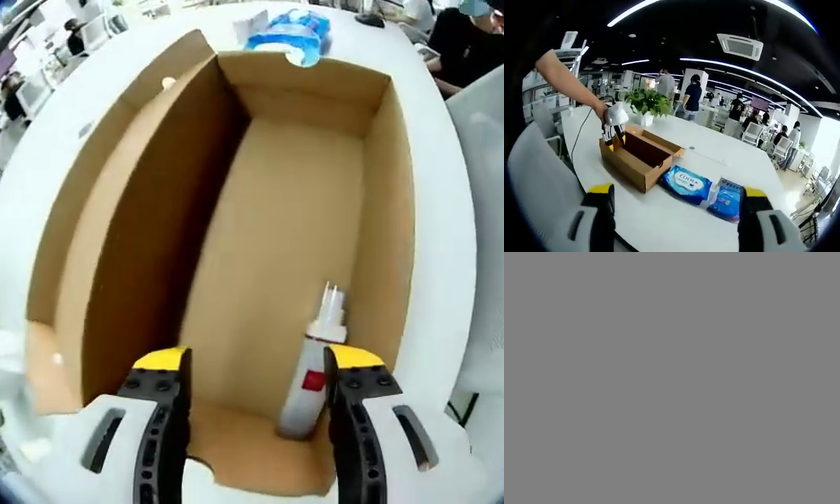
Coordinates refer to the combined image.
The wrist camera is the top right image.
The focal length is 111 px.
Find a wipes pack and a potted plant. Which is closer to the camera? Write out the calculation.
Wipes pack: pixel (686, 183), depth ~ 35.5 cm
Potted plant: pixel (648, 102), depth ~ 78.1 cm
Comparison: 35.5 < 78.1
Answer: wipes pack
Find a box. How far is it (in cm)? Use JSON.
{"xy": [641, 157], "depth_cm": 48.6}
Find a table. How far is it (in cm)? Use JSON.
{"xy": [724, 152], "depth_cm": 71.8}
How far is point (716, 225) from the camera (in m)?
0.24
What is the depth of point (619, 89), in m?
5.29
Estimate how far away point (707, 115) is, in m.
3.28
